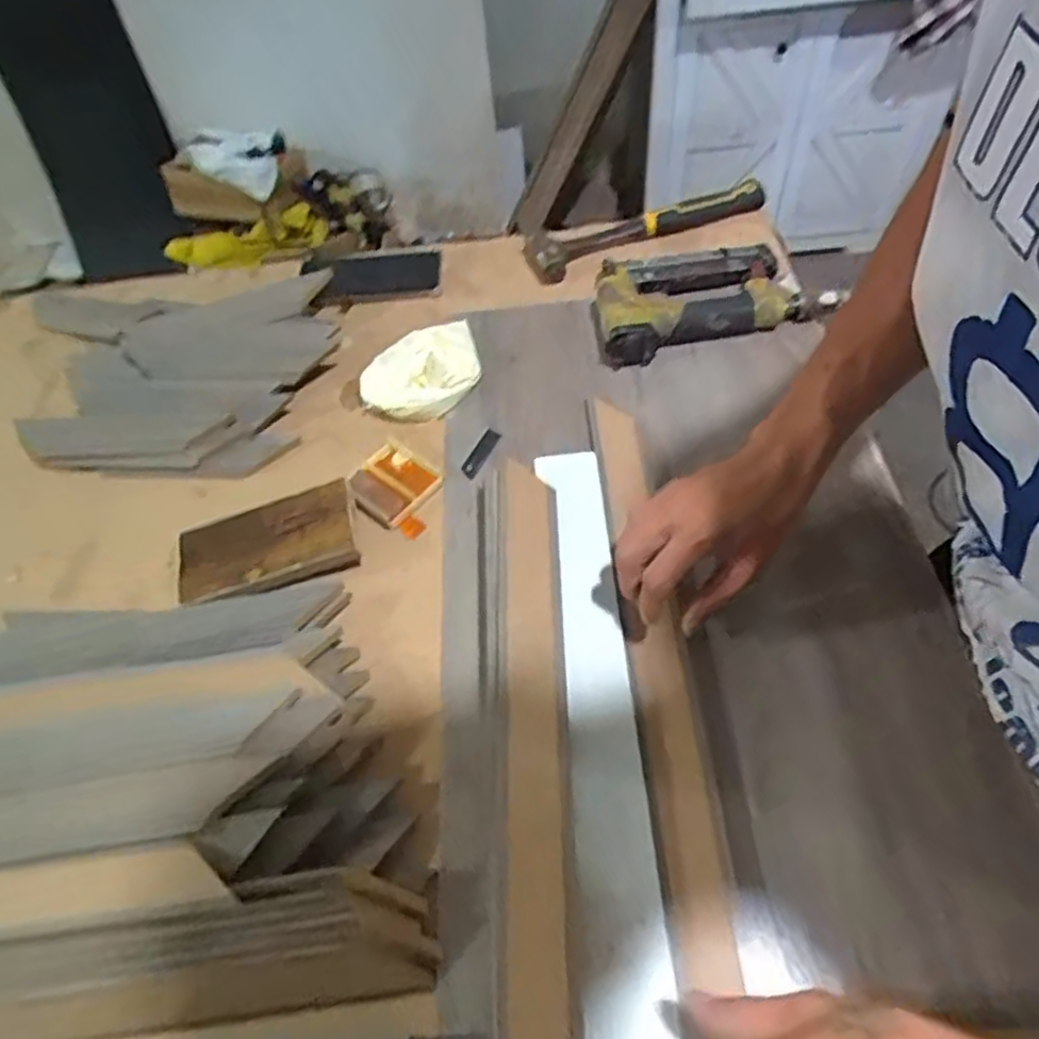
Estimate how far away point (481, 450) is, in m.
0.655
